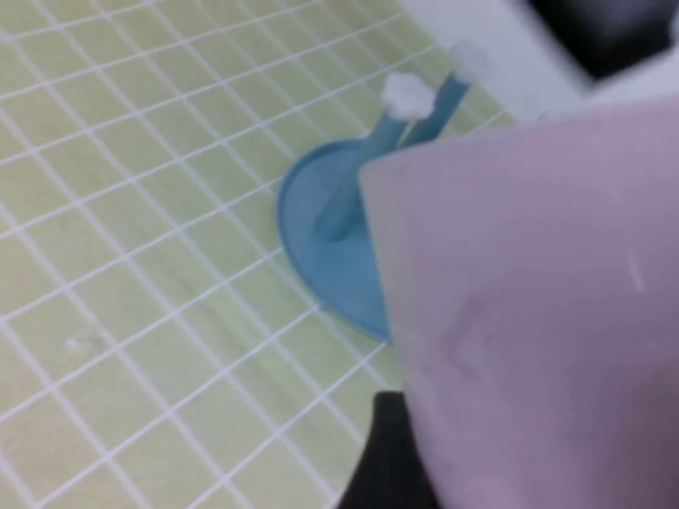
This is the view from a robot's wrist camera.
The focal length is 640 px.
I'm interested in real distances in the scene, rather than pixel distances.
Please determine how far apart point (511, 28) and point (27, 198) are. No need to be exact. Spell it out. forty-four centimetres
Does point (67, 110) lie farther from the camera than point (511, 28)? no
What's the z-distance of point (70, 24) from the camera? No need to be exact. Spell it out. forty-nine centimetres
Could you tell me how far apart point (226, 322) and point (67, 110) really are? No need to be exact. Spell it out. nineteen centimetres
